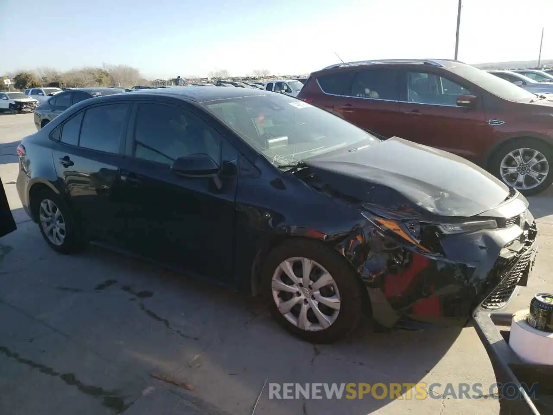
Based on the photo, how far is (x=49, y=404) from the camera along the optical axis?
244cm

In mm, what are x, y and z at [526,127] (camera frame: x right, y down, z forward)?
(3300, -1051, 5695)

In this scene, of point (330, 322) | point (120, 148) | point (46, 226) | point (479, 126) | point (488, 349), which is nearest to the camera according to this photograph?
point (488, 349)

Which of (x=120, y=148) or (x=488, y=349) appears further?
(x=120, y=148)

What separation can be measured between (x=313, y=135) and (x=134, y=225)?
1669mm

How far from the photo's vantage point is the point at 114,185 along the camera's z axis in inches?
146

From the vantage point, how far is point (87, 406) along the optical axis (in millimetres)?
2416

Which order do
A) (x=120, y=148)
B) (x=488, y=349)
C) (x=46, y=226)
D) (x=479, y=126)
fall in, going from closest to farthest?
(x=488, y=349), (x=120, y=148), (x=46, y=226), (x=479, y=126)

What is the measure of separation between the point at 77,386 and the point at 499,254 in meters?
2.58

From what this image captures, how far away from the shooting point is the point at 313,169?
287cm

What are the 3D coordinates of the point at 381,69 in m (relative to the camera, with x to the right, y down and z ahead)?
(1.62, -2.13, 6.67)

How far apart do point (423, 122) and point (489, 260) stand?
4235 mm

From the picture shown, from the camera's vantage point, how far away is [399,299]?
246 cm

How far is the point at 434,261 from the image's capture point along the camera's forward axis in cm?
239

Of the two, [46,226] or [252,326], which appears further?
[46,226]

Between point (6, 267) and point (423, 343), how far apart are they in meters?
3.94

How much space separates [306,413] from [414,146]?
7.62ft

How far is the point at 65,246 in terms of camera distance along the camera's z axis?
14.5 ft

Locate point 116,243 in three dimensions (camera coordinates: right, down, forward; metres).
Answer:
(-1.45, 0.33, 3.90)

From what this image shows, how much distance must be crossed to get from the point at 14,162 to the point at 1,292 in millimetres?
7051

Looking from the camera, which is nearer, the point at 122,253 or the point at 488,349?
the point at 488,349

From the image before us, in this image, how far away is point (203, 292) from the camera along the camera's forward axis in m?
3.65

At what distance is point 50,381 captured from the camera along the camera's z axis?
104 inches
